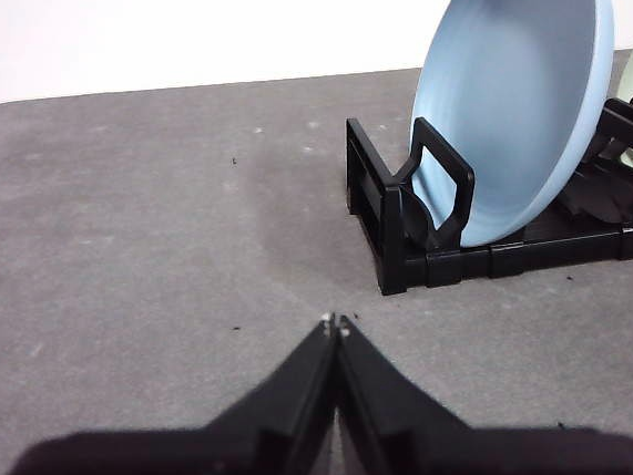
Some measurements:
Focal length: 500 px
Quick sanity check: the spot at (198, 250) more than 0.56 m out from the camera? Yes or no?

no

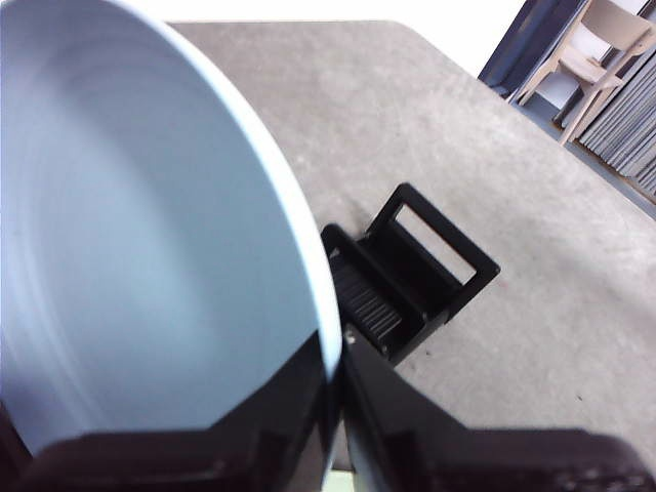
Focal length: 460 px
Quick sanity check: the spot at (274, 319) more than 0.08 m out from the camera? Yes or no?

yes

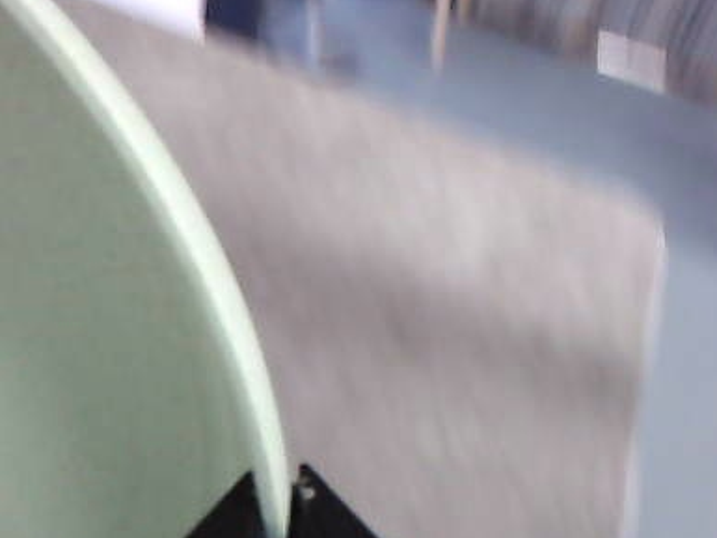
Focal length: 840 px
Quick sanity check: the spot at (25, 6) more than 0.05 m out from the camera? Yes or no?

yes

